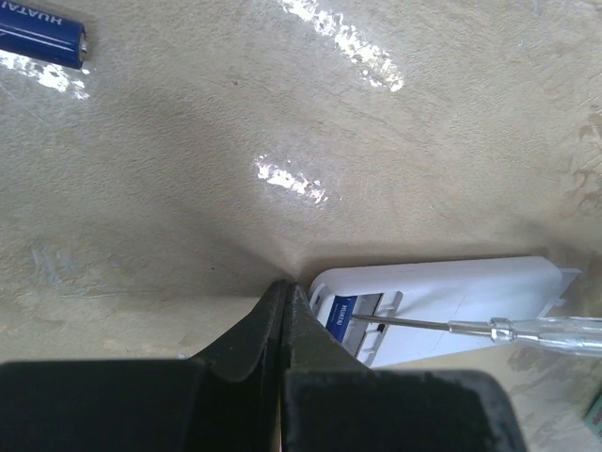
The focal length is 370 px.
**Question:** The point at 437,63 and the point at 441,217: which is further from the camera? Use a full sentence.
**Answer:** Between the point at 437,63 and the point at 441,217, the greater distance from the camera belongs to the point at 441,217.

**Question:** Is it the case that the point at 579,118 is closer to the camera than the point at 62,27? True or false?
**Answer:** False.

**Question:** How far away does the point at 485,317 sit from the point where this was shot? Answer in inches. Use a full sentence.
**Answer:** The depth of the point at 485,317 is 6.6 in.

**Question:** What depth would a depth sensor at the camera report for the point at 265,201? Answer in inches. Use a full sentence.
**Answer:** From the lens, the point at 265,201 is about 4.9 in away.

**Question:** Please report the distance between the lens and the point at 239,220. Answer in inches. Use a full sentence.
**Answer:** In camera coordinates, the point at 239,220 has a depth of 5.0 in.

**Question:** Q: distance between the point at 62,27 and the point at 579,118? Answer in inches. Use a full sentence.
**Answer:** The vector from the point at 62,27 to the point at 579,118 has a length of 7.0 in.

